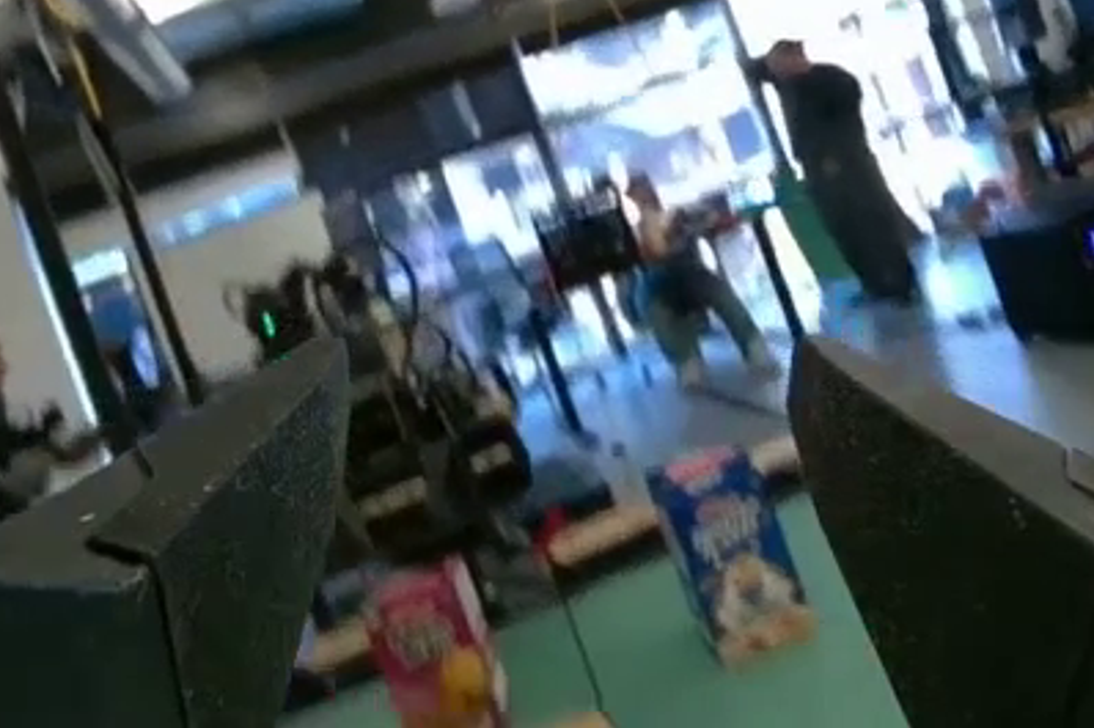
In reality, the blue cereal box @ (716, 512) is 7.6 cm wide.
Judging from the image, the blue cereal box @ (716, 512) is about 14.1 cm long.
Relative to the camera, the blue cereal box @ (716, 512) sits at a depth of 62.7 cm.
